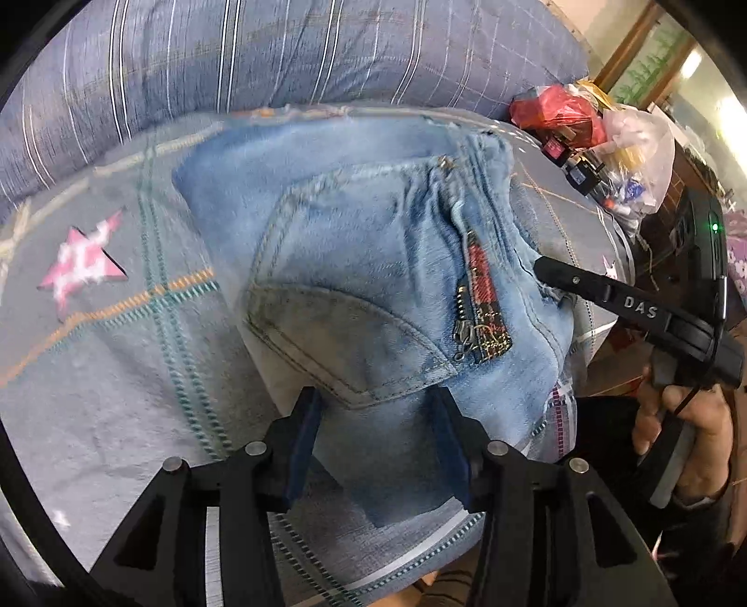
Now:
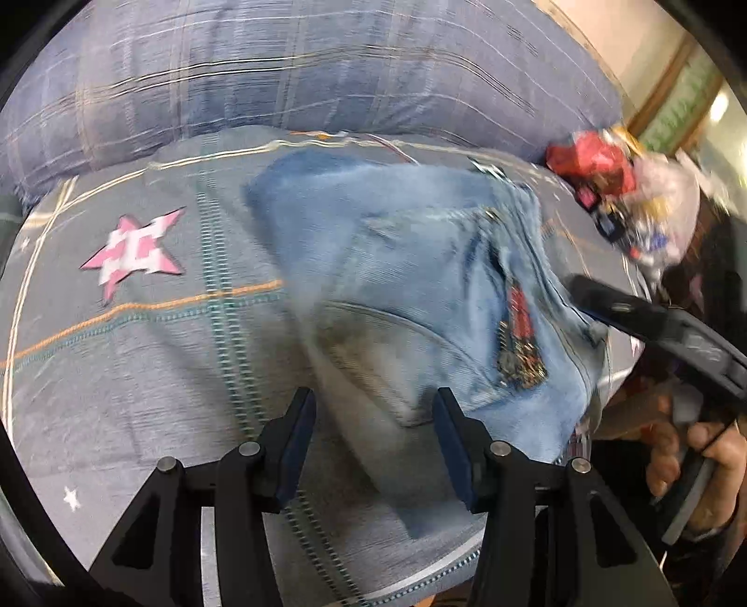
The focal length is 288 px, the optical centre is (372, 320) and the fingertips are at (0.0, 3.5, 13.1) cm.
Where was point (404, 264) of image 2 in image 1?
[336, 231]
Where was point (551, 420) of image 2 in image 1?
[515, 394]
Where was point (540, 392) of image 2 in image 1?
[503, 364]
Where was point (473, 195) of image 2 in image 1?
[420, 143]
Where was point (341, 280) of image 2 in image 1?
[265, 258]
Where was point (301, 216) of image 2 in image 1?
[223, 195]
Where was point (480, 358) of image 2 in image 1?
[434, 331]
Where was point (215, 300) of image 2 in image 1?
[155, 298]
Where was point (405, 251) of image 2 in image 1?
[337, 216]
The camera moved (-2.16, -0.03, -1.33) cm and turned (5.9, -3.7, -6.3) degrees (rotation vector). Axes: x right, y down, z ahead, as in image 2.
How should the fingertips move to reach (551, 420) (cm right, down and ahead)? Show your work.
Match in image 1: (515, 394)
Lens distortion: too large to triangulate
Depth ≈ 12.5 cm
Right of the camera ≈ 9.5 cm
Down from the camera ≈ 5.3 cm
Offset = (right, down, depth) - fingertips = (9.5, 5.3, 12.5) - (0.0, 3.5, 13.1) = (9.5, 1.8, -0.6) cm
Between the fingers? no
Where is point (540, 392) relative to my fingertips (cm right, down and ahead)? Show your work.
Match in image 1: (503, 364)
Lens distortion: too large to triangulate
Depth ≈ 12.9 cm
Right of the camera ≈ 8.8 cm
Down from the camera ≈ 3.8 cm
Offset = (right, down, depth) - fingertips = (8.8, 3.8, 12.9) - (0.0, 3.5, 13.1) = (8.8, 0.3, -0.2) cm
Between the fingers? no
